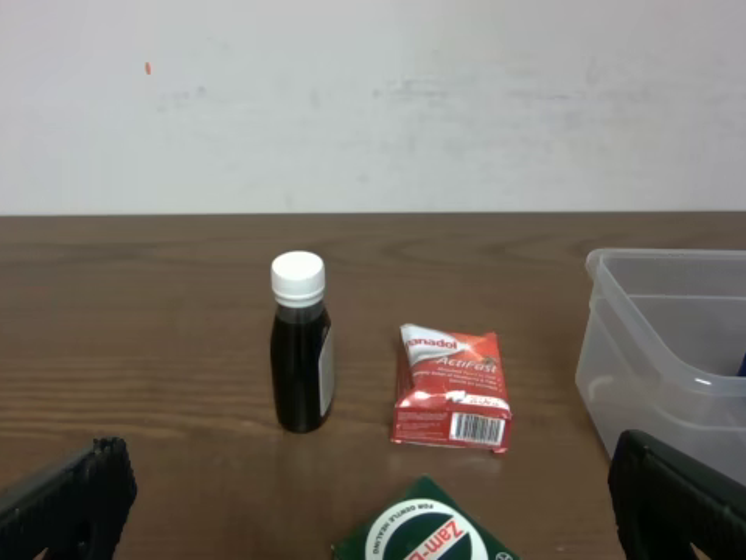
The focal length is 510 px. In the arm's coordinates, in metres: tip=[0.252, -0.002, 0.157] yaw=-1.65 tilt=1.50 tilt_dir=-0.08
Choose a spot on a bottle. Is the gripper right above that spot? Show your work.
Bottle: pixel (302, 325)
Spot straight below the gripper: below the image
Gap right in the image ≈ -0.028 m
Gap up in the image ≈ 0.166 m
Image right, in the arm's axes = (cos(yaw), sin(yaw)) = (cos(-1.65), sin(-1.65)) = (-0.079, -0.997)
Image up, in the arm's axes = (-sin(yaw), cos(yaw)) = (0.997, -0.079)
Move = gap right × image right + gap up × image up = -0.028 × (-0.079, -0.997) + 0.166 × (0.997, -0.079) = (0.168, 0.015) m
Goal = tip + move = (0.252, -0.002) + (0.168, 0.015) = (0.420, 0.013) m
Distance to move = √(0.168² + 0.015²) = 0.169 m
Lined up (within 0.02 m)? 0.169 ≥ 0.02, so no
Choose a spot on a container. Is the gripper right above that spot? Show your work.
Container: pixel (689, 305)
Spot straight below the gripper: below the image
Gap right in the image ≈ 0.206 m
Gap up in the image ≈ 0.194 m
Image right, in the arm's axes = (cos(yaw), sin(yaw)) = (cos(-1.65), sin(-1.65)) = (-0.079, -0.997)
Image up, in the arm's axes = (-sin(yaw), cos(yaw)) = (0.997, -0.079)
Move = gap right × image right + gap up × image up = 0.206 × (-0.079, -0.997) + 0.194 × (0.997, -0.079) = (0.177, -0.221) m
Goal = tip + move = (0.252, -0.002) + (0.177, -0.221) = (0.429, -0.223) m
Distance to move = √(0.177² + (-0.221)²) = 0.283 m
Lined up (within 0.02 m)? 0.283 ≥ 0.02, so no
